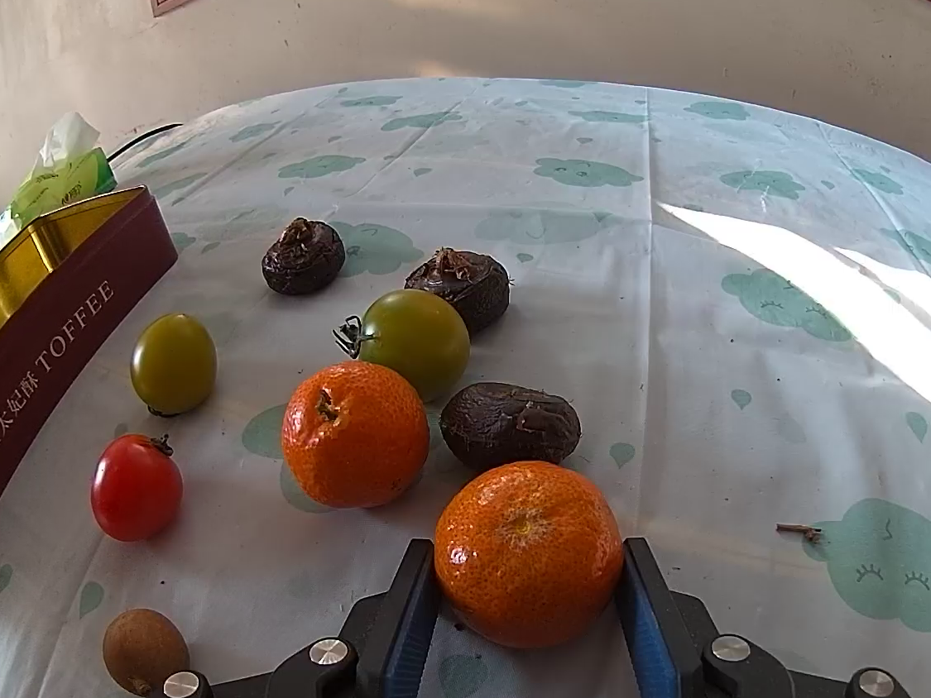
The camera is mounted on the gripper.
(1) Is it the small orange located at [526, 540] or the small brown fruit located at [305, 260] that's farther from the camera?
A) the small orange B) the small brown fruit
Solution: B
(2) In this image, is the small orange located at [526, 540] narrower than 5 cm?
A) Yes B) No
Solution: A
